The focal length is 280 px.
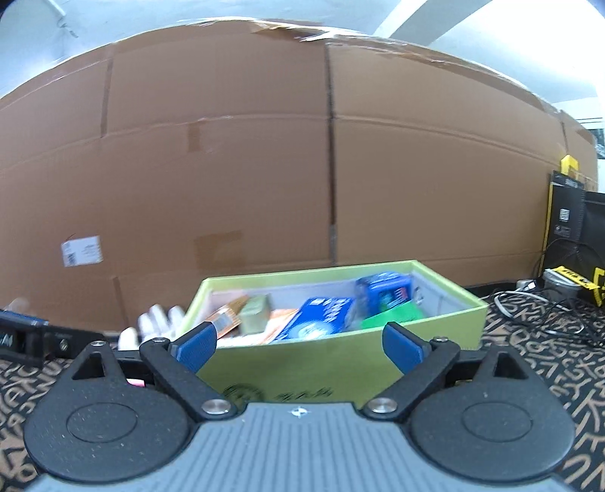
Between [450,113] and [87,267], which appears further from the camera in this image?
[450,113]

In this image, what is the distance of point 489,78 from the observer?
395 millimetres

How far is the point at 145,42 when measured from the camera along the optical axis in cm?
30.0

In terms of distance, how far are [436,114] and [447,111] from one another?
0.030 m

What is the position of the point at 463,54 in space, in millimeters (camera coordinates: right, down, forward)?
(1072, -1301, 1231)

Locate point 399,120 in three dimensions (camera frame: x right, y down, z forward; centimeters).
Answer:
(16.2, -21.7, 39.2)

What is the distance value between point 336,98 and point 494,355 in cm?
40.5

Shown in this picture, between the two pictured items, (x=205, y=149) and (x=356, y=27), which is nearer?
(x=205, y=149)

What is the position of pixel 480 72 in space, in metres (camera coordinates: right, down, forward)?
(0.373, -0.375, 0.391)

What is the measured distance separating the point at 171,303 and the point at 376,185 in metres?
0.364

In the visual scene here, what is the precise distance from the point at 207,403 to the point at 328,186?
0.380 meters

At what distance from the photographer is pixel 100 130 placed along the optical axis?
322 mm

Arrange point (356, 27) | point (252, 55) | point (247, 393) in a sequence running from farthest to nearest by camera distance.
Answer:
1. point (356, 27)
2. point (252, 55)
3. point (247, 393)

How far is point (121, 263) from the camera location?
0.375m

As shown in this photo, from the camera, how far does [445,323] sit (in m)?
0.219

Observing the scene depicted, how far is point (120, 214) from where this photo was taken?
0.359 metres

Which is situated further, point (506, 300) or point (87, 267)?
point (506, 300)

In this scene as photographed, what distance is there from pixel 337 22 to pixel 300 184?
161.4cm

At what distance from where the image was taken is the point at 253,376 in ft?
0.727

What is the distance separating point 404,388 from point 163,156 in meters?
0.405

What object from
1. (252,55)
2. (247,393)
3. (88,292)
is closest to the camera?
(247,393)

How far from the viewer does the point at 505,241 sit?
0.468m

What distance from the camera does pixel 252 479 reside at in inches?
1.35
